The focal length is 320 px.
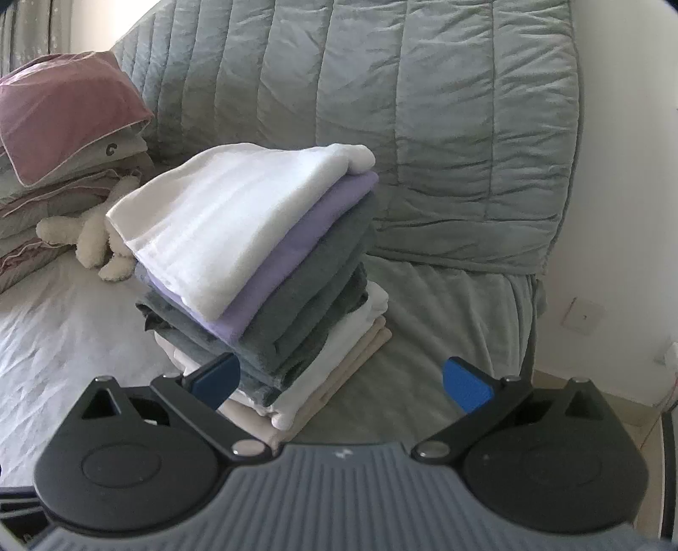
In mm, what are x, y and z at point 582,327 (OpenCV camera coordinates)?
(556, 110, 564)

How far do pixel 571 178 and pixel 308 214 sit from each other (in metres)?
0.393

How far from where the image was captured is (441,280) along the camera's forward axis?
1.238 ft

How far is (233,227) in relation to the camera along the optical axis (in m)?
0.184

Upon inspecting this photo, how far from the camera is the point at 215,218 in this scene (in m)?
0.196

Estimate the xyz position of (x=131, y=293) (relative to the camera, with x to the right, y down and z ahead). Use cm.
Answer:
(-31.3, 2.0, 39.3)

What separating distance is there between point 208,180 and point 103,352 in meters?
0.264

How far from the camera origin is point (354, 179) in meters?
0.222

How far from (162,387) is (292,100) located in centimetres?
54.6

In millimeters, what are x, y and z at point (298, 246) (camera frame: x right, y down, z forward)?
(-27, -20, 191)

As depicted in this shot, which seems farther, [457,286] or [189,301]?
[457,286]

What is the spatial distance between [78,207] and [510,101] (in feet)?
2.857

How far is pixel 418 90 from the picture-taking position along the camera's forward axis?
15.08 inches

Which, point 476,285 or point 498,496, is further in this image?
point 476,285

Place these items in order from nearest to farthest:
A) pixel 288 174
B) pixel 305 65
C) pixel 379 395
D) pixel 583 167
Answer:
pixel 288 174
pixel 379 395
pixel 583 167
pixel 305 65

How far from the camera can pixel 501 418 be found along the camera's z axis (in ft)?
0.208

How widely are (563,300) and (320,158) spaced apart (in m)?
0.609

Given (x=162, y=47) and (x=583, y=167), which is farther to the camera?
(x=162, y=47)

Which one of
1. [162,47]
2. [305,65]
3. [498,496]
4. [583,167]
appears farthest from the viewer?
[162,47]

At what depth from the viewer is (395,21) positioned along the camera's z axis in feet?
1.189

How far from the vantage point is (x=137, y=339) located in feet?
1.065

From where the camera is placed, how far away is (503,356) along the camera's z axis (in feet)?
0.977

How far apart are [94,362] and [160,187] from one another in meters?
0.236
